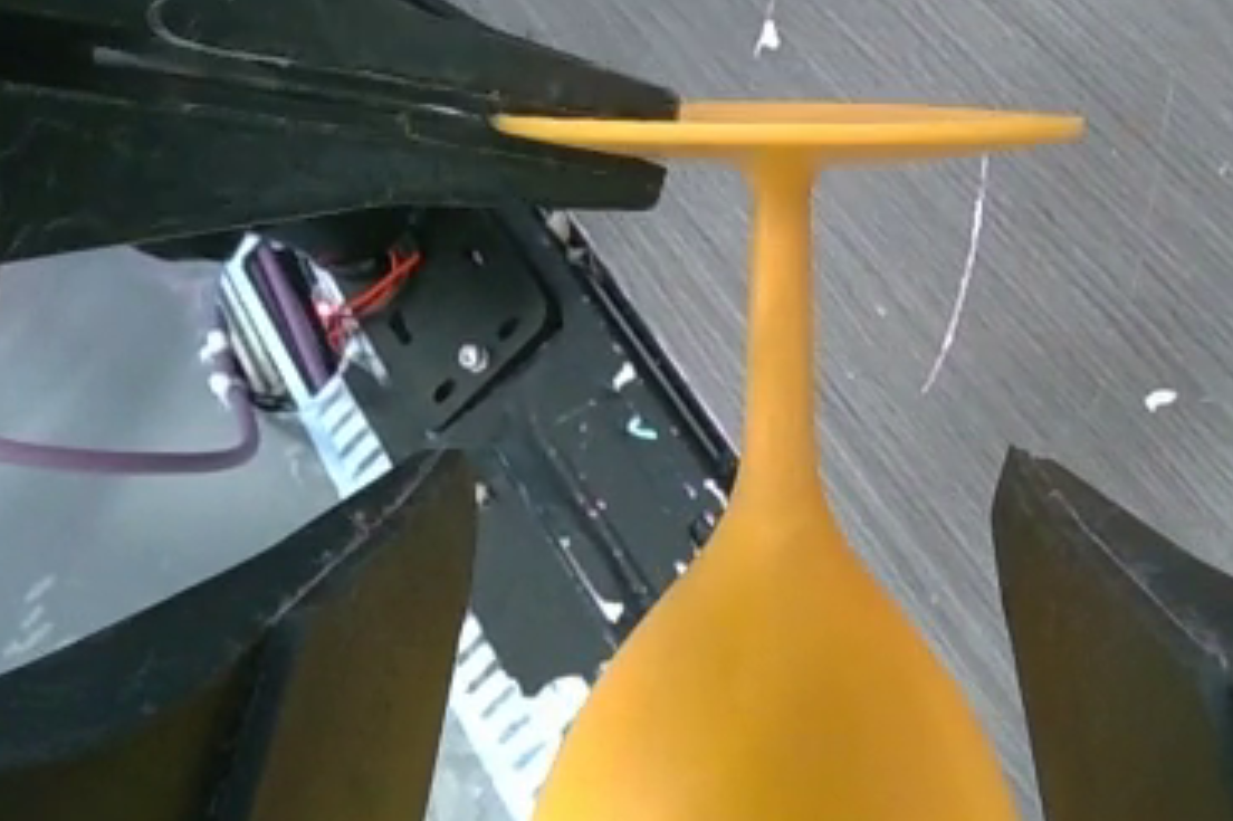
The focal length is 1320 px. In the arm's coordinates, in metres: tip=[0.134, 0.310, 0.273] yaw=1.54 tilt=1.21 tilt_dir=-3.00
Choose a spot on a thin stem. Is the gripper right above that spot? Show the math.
Thin stem: at (779, 470)
Going straight down, the gripper lands at: (815, 508)
Gap right in the picture ≈ -0.004 m
Gap up in the picture ≈ 0.005 m
Picture right, in the arm's axes = (cos(yaw), sin(yaw)) = (cos(1.54), sin(1.54)) = (0.031, 1.000)
Picture up, in the arm's axes = (-sin(yaw), cos(yaw)) = (-1.000, 0.031)
Move = gap right × picture right + gap up × picture up = -0.004 × (0.031, 1.000) + 0.005 × (-1.000, 0.031) = (-0.005, -0.004) m
Goal = tip + move = (0.134, 0.310) + (-0.005, -0.004) = (0.129, 0.306) m
Length of the move = √((-0.005)² + (-0.004)²) = 0.006 m
Lined up (within 0.02 m)? 0.006 < 0.02, so yes
